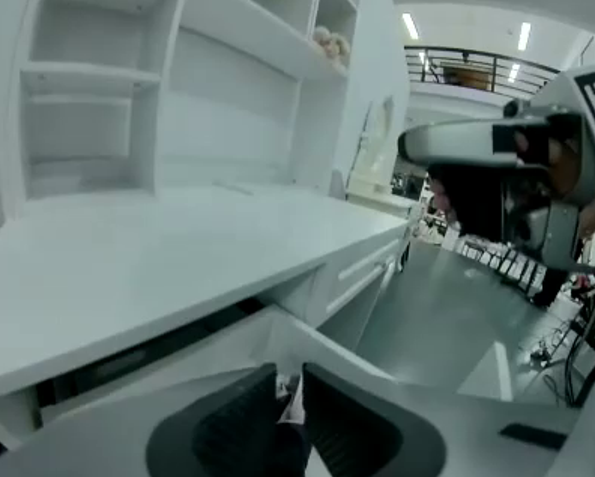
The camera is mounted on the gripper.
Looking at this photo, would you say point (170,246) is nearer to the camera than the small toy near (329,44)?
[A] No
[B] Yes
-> [B] Yes
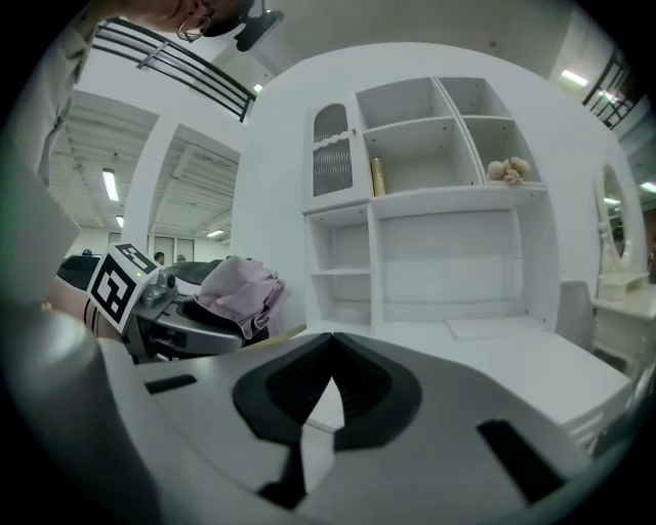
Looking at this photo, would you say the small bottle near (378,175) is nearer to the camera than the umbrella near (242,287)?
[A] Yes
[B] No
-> [B] No
